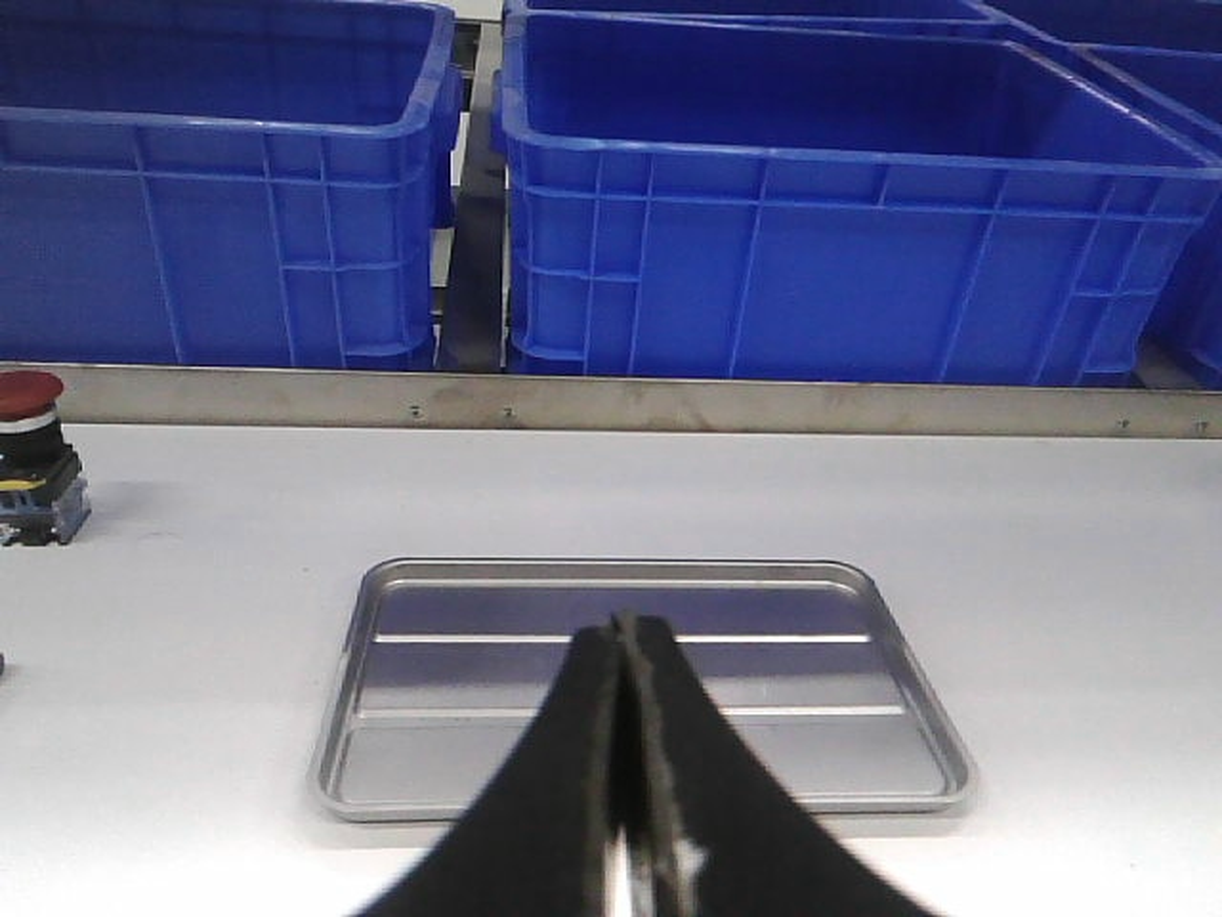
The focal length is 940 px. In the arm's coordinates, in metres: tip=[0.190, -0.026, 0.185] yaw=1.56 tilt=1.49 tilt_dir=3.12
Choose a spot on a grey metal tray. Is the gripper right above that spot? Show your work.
Grey metal tray: at (480, 713)
Spot straight below the gripper: below the image
Offset right in the image ≈ -0.048 m
Offset up in the image ≈ 0.190 m
Image right, in the arm's axes = (cos(yaw), sin(yaw)) = (cos(1.56), sin(1.56)) = (0.011, 1.000)
Image up, in the arm's axes = (-sin(yaw), cos(yaw)) = (-1.000, 0.011)
Move = offset right × image right + offset up × image up = -0.048 × (0.011, 1.000) + 0.190 × (-1.000, 0.011) = (-0.191, -0.046) m
Goal = tip + move = (0.190, -0.026) + (-0.191, -0.046) = (-0.001, -0.072) m
Length of the move = √((-0.191)² + (-0.046)²) = 0.196 m
Lined up (within 0.02 m)? 0.196 ≥ 0.02, so no
